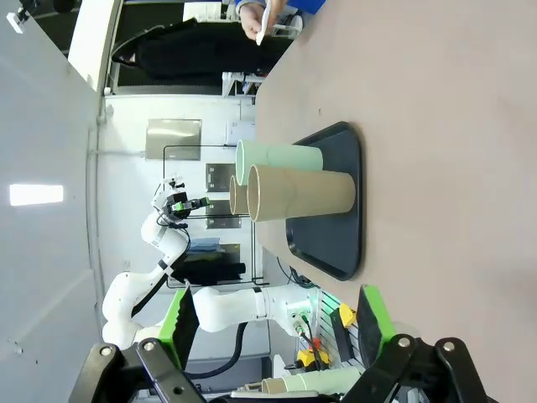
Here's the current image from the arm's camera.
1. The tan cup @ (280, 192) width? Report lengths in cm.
About 6.7 cm.
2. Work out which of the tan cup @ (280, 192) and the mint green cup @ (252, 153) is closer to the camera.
The tan cup.
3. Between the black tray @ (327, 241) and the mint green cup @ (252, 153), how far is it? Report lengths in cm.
About 21.0 cm.
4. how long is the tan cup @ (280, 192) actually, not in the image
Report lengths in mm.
About 172 mm.
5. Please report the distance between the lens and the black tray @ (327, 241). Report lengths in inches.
About 21.9 in.
